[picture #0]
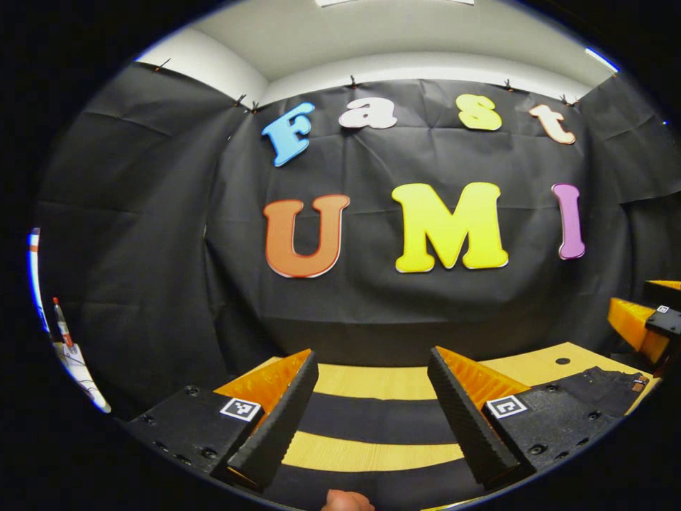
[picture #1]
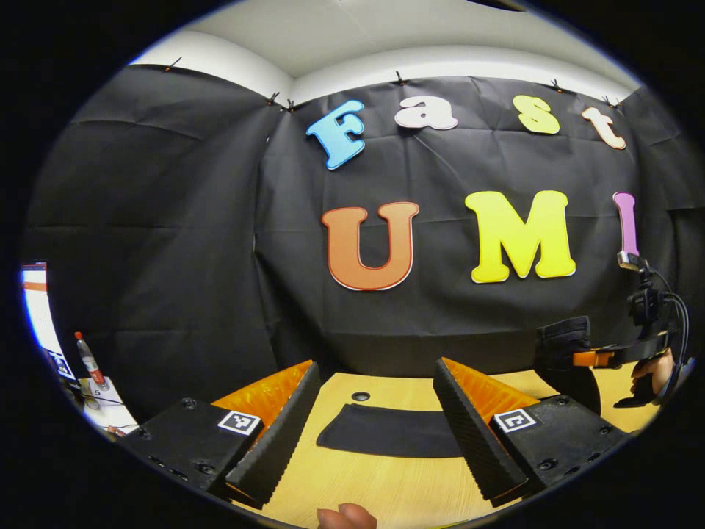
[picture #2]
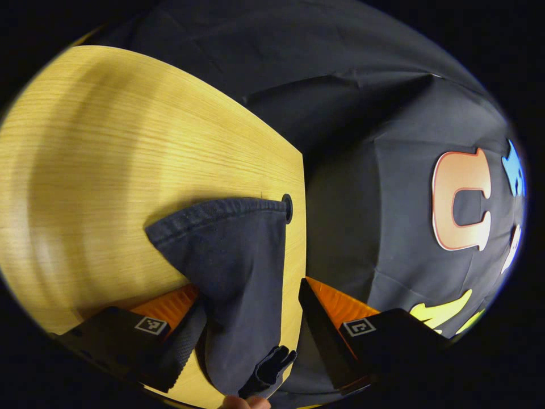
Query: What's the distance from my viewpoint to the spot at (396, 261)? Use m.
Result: 0.326 meters
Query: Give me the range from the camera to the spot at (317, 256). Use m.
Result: 0.418 meters
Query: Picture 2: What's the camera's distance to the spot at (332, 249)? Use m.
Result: 0.397 meters
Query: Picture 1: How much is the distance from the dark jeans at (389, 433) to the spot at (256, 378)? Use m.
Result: 0.554 meters
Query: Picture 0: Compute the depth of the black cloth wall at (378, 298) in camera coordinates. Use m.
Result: 0.566 meters
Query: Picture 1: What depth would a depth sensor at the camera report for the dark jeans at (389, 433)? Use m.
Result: 0.356 meters
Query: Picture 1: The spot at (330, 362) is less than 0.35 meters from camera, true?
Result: no
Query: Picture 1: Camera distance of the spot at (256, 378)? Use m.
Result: 0.710 meters
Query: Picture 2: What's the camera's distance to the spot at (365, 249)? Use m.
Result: 0.357 meters
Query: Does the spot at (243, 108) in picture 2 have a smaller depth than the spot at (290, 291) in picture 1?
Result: yes
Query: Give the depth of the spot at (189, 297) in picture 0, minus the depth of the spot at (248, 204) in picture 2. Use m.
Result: 0.480 meters
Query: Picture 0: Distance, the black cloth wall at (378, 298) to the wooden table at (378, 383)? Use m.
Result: 0.249 meters
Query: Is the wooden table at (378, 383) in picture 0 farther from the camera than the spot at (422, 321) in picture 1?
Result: no
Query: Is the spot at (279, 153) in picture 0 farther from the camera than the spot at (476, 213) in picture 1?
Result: yes
